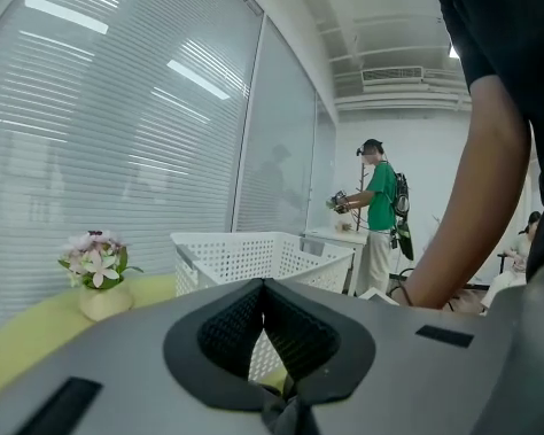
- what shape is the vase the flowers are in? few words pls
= short and rounded
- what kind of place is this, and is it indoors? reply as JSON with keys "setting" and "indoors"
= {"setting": "room with white walls and large windows with blinds", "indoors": true}
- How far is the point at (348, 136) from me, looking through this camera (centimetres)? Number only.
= 264.2
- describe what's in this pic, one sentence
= A low view past dark gripper jaws shows a white plastic basket and a small vase of flowers in a white room, with someone's bare arm close by on the right and a person in a green shirt and dark cap standing further back.
